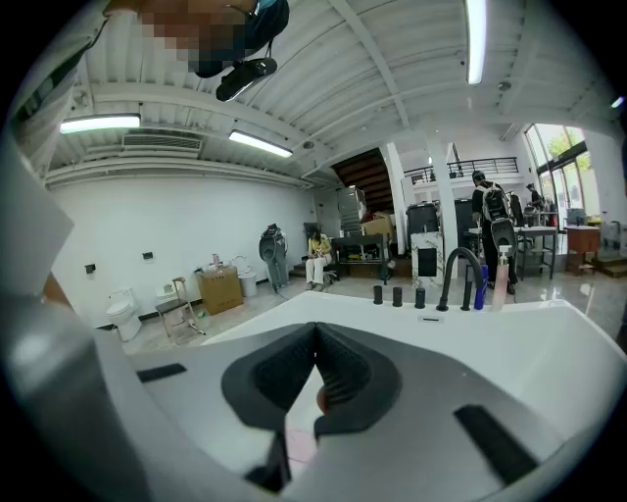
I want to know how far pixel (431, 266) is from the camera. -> 189.8 cm
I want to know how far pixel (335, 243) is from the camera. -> 298.3 cm
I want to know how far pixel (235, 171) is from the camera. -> 264.1 cm
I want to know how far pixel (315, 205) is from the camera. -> 514.3 cm
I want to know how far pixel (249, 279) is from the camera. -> 269.2 cm
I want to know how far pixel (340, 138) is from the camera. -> 266.6 cm
